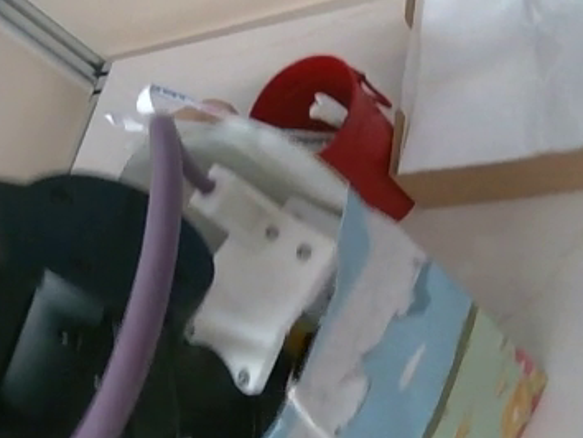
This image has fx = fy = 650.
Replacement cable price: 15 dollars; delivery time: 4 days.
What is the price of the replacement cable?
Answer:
15 dollars
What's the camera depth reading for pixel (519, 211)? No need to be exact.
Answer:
462 millimetres
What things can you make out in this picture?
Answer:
Red container, purple cable, white bracket, cardboard-edged box, blue-and-white printed item
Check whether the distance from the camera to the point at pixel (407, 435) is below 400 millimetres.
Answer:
yes
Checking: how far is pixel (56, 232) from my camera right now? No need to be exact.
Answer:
164 millimetres
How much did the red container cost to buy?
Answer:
Can't tell from the photo
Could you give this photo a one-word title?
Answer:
Workspace
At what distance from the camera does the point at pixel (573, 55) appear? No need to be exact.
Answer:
439 millimetres
